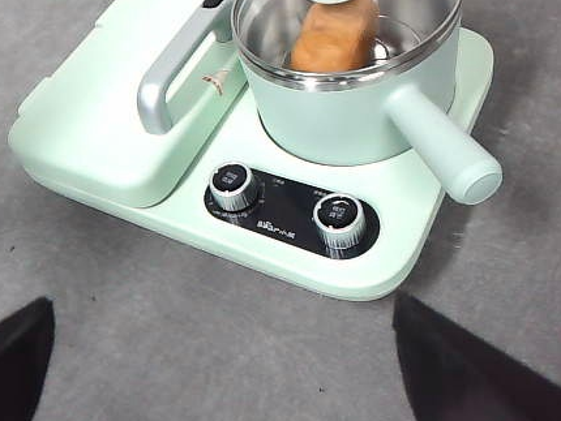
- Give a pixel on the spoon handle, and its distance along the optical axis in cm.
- not visible
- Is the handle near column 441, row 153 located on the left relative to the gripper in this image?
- no
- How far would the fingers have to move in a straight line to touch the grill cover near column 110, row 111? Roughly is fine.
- 38 cm
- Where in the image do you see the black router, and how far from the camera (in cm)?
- black router not visible
